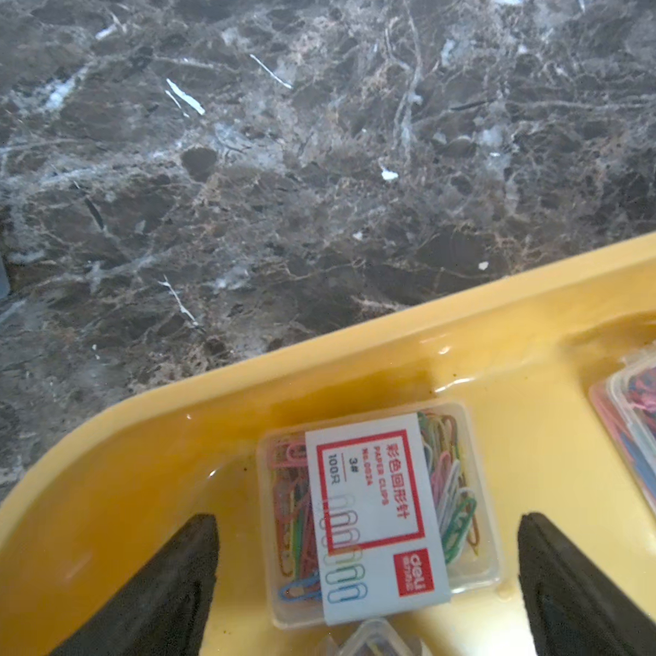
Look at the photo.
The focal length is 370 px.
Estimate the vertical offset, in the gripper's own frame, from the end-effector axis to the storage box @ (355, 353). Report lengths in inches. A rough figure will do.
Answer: It's 2 inches up in the gripper's frame.
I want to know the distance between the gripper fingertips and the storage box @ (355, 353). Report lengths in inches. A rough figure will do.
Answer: Around 2 inches, I'd say.
